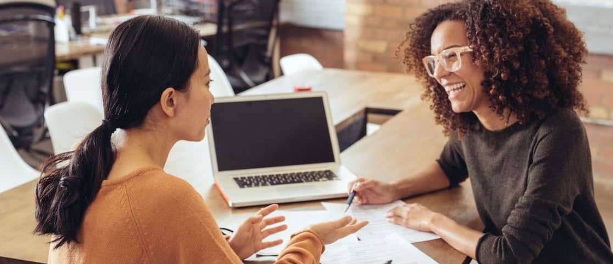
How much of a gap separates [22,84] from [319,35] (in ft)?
8.64

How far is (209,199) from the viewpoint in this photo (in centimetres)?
189

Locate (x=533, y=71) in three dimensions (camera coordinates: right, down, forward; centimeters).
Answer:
(49, -13, 161)

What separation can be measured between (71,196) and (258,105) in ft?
3.01

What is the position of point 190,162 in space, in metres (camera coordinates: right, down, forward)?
(-0.34, 0.09, 2.19)

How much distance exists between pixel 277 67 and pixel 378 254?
15.0 ft

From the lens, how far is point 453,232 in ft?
5.38

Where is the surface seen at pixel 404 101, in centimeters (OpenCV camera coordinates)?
(41, -12, 307)

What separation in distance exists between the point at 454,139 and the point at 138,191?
3.47 ft

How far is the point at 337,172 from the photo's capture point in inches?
80.7

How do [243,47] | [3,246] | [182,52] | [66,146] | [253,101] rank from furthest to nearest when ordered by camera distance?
[243,47] → [66,146] → [253,101] → [3,246] → [182,52]

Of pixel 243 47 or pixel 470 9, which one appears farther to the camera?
pixel 243 47

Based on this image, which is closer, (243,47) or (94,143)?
(94,143)

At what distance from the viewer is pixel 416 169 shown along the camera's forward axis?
2.15 m

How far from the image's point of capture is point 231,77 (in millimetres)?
5049

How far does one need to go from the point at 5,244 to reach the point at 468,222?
107cm

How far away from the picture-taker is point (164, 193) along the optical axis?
117cm

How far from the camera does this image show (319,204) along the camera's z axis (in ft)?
6.13

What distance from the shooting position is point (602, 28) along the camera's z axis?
165 inches

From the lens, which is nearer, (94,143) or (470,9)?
(94,143)

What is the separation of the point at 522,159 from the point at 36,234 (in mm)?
1075

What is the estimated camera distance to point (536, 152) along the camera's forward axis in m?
1.58

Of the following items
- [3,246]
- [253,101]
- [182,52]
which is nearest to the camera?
[182,52]
